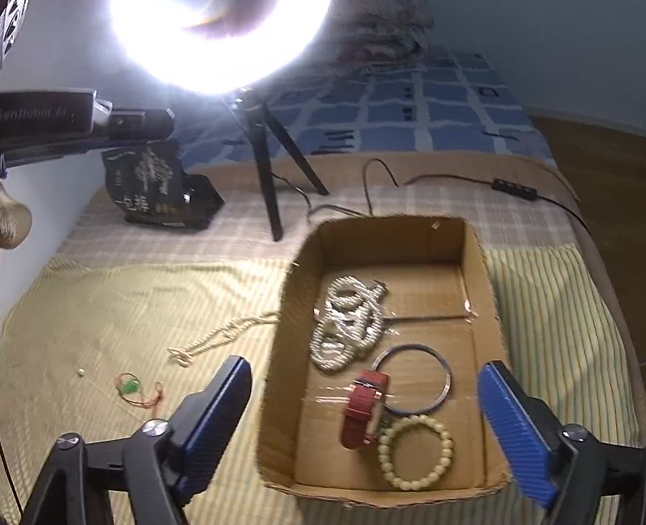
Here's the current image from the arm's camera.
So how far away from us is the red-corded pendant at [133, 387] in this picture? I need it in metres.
0.33 m
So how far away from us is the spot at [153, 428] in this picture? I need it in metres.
0.07 m
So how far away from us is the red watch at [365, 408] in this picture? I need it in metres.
0.21 m
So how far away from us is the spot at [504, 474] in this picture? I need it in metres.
0.16 m
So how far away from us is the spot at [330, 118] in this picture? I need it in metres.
0.77 m
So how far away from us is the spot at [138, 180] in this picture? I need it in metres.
0.50 m
